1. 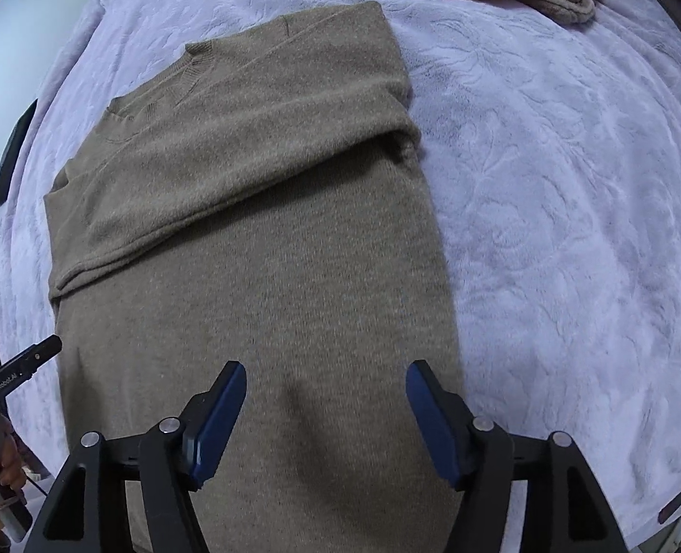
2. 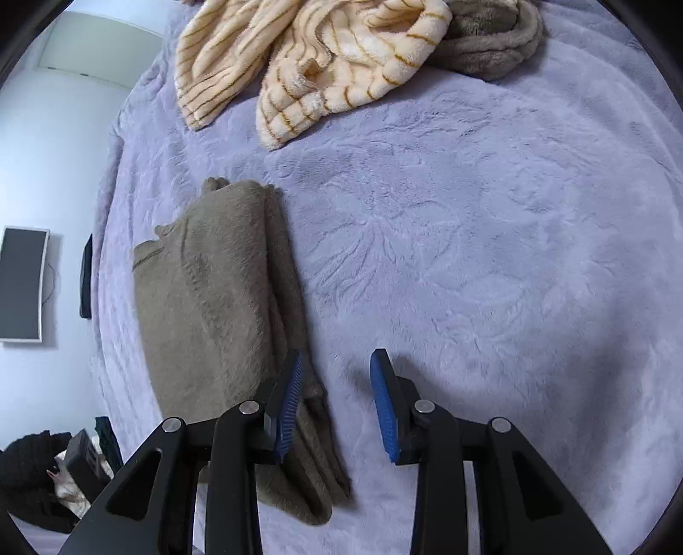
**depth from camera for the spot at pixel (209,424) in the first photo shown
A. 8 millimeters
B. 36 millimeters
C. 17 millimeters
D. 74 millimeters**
D.

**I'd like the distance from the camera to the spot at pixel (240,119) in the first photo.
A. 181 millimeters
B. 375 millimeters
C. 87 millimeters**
A.

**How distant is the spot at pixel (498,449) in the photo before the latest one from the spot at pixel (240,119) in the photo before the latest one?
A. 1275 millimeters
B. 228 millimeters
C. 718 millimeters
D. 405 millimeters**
B.

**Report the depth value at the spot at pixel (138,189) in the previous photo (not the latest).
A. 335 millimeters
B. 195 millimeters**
B.

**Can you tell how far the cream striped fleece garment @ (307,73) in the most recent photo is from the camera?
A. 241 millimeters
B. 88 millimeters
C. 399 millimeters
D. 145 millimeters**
D.

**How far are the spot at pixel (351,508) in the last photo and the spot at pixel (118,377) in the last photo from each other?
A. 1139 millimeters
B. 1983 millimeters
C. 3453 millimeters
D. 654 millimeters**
D.

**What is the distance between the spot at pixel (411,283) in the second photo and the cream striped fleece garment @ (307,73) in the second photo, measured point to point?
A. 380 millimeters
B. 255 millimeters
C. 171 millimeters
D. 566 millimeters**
C.

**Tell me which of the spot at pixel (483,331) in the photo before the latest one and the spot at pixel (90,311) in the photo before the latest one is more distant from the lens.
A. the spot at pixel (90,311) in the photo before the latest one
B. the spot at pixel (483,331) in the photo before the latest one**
A.

